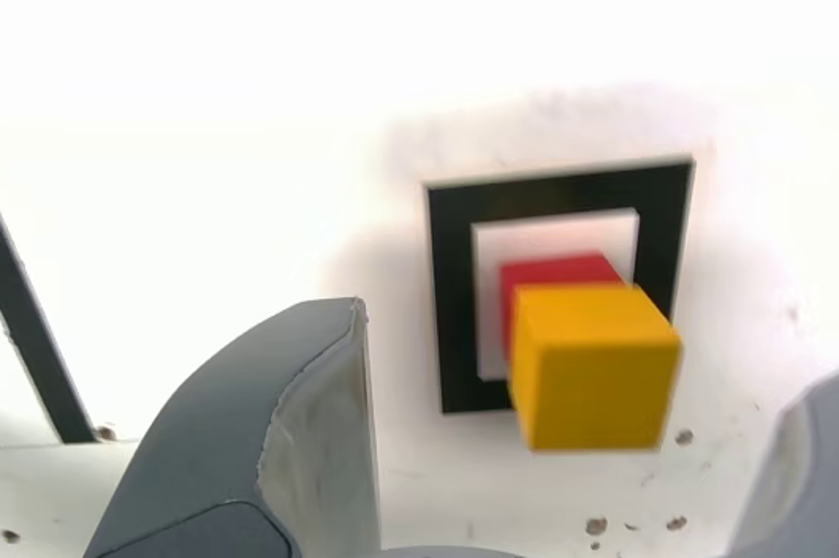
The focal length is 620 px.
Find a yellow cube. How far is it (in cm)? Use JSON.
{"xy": [591, 365], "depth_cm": 18.2}
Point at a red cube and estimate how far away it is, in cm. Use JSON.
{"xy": [554, 274], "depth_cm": 23.5}
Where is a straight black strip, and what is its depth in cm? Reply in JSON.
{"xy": [2, 282], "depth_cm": 26.3}
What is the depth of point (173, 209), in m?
0.243
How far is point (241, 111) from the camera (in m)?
0.223
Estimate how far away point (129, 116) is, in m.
0.226
